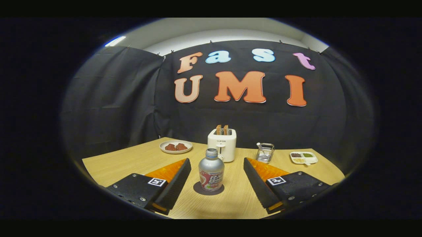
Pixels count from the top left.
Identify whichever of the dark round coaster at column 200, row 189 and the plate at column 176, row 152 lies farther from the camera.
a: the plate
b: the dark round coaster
a
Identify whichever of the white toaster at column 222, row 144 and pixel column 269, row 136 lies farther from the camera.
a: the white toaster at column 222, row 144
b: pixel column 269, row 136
b
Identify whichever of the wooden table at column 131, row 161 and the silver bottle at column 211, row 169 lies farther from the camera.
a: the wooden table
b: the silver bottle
a
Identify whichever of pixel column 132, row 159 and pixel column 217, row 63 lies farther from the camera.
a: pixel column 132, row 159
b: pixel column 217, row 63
b
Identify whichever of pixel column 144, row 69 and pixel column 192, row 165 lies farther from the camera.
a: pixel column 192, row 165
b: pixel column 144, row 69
b
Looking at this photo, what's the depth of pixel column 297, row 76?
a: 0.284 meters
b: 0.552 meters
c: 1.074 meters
b
